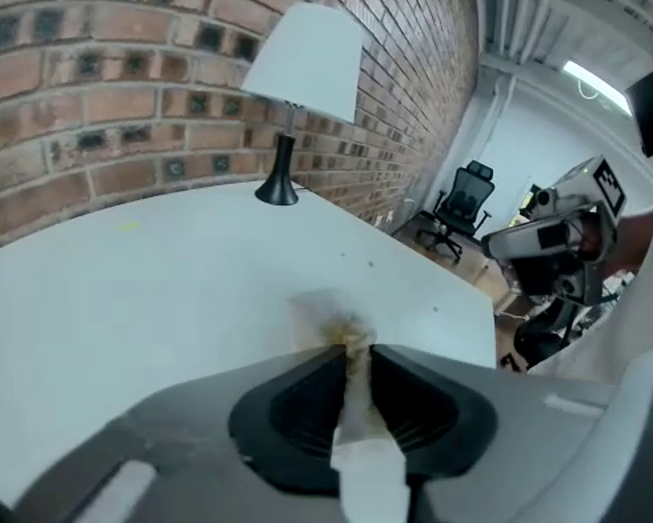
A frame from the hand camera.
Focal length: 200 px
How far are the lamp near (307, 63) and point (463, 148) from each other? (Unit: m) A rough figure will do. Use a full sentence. As the crow flies, the lamp near (307, 63) to point (463, 148) is 3.3 meters.
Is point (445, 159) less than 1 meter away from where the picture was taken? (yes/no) No.
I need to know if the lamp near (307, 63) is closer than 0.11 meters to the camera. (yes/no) No.
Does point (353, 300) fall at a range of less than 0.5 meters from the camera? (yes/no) Yes.
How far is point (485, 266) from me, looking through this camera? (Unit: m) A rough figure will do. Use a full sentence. The estimated depth of point (485, 266) from the camera is 2.3 meters.
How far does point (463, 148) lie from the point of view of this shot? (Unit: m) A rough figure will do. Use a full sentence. The camera's distance to point (463, 148) comes out to 2.3 meters.
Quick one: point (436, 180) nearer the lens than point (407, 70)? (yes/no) No.
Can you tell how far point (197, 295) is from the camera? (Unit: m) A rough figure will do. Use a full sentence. Along the camera's viewing axis, point (197, 295) is 0.2 meters out.
